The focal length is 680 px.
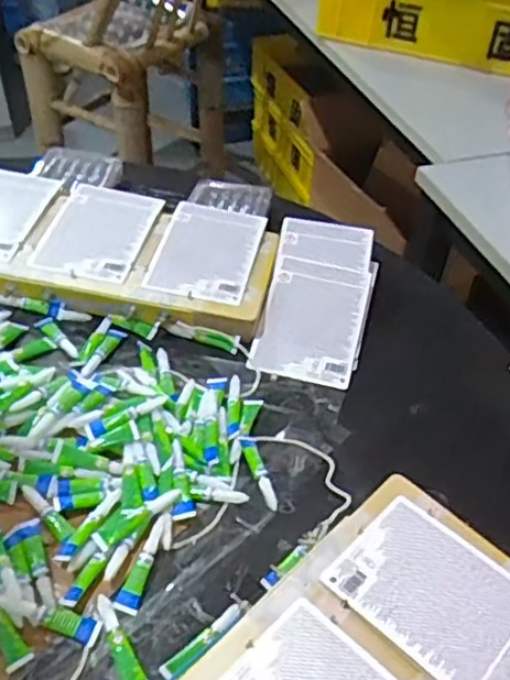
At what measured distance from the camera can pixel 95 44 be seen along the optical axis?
1709 mm

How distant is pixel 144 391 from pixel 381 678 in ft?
1.161

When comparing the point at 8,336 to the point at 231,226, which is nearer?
the point at 8,336

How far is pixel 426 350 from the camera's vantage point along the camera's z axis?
809mm

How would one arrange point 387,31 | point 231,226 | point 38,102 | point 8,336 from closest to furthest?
1. point 8,336
2. point 231,226
3. point 387,31
4. point 38,102

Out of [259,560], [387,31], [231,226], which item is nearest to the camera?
[259,560]

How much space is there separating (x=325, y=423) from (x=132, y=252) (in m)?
0.308

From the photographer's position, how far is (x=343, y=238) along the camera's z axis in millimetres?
867

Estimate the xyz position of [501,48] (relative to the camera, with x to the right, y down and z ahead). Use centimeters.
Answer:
(46.9, -55.2, 130.6)

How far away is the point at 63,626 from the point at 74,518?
9.6 centimetres

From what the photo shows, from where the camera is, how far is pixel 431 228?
41.75 inches

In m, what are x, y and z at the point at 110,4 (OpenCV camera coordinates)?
(-0.354, -0.826, 1.754)

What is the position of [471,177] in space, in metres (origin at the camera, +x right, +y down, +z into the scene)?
(0.354, -0.264, 1.113)

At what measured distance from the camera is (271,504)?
2.080ft

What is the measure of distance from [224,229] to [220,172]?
160.8cm

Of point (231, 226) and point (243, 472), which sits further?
point (231, 226)

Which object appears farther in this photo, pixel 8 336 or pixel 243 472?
pixel 8 336

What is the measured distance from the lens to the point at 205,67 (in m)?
2.199

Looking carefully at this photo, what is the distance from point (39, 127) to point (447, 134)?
1.258 metres

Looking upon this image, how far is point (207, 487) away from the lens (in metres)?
0.633

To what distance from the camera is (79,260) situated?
814 millimetres

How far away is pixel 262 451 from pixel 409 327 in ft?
0.858

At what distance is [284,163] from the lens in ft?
7.503
